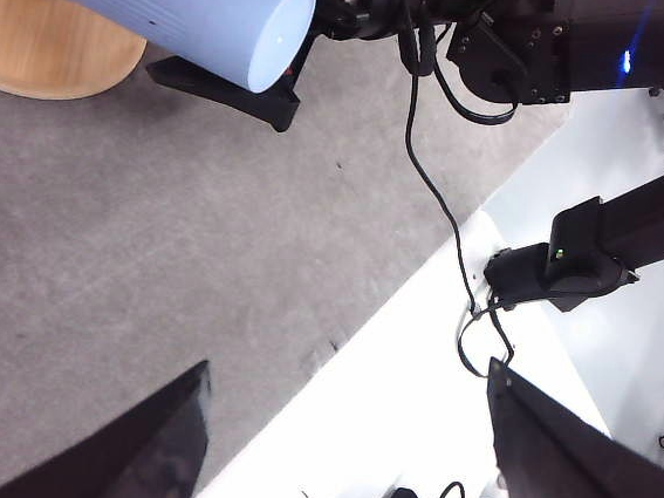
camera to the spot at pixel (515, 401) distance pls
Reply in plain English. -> Along the camera's viewing axis, the spot at pixel (515, 401) is 10.3 cm out.
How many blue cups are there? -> Just one.
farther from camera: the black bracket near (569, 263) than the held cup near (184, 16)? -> Yes
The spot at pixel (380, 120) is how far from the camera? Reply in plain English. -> The spot at pixel (380, 120) appears at a camera distance of 53.2 cm.
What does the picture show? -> A black robot arm's gripper is at a light blue cup above a grey surface, with a round wooden item at the top left and another black arm part on the right.
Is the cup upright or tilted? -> The cup is tilted on its side.
